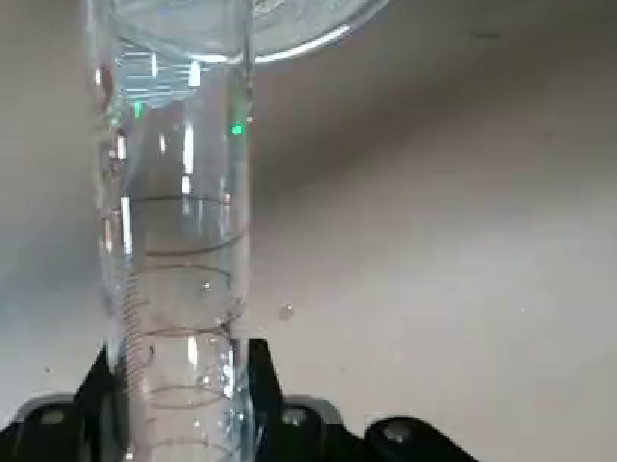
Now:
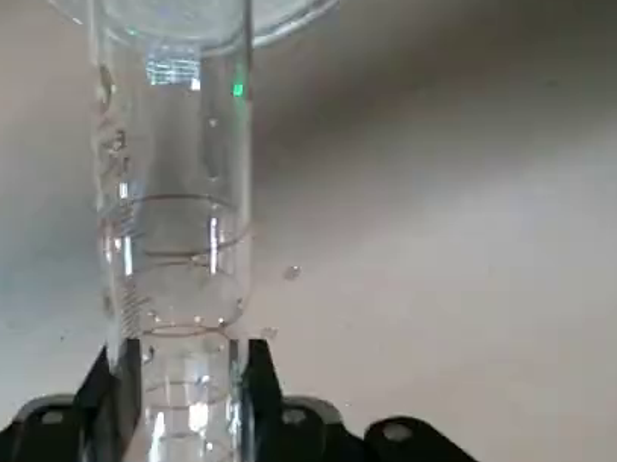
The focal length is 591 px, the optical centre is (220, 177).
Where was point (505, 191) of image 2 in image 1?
[501, 240]
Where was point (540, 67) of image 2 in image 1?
[538, 119]
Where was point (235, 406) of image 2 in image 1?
moved
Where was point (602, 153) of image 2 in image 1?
[597, 207]
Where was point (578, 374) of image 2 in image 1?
[570, 431]
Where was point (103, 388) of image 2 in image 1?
on the gripper
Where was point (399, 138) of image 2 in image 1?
[398, 182]
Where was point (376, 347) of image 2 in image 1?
[367, 393]
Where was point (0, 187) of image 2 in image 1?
out of view
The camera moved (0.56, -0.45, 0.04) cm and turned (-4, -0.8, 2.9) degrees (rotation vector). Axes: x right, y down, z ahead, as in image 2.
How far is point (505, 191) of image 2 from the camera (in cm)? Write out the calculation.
In image 1: (501, 240)
Lens distortion: small
With the camera's turn undone = (501, 240) rotated by (4, 0.8, -2.9) degrees = (512, 184)
Disparity in x = 512 - 505 = 7 px, too small to triangulate
Depth: about 42.3 cm
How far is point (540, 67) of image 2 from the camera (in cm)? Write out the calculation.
In image 1: (538, 119)
Lens distortion: small
With the camera's turn undone = (538, 119) rotated by (4, 0.8, -2.9) degrees = (548, 60)
Disparity in x = 548 - 540 = 8 px, too small to triangulate
Depth: about 38.5 cm
